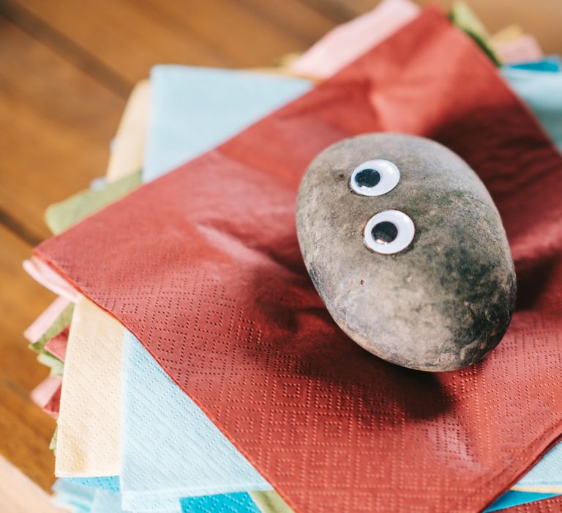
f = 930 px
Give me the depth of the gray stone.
284 millimetres
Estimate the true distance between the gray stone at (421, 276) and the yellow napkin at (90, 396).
118 millimetres
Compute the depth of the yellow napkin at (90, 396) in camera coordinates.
313 millimetres
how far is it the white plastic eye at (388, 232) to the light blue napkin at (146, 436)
101 millimetres
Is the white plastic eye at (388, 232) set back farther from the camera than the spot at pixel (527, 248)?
no
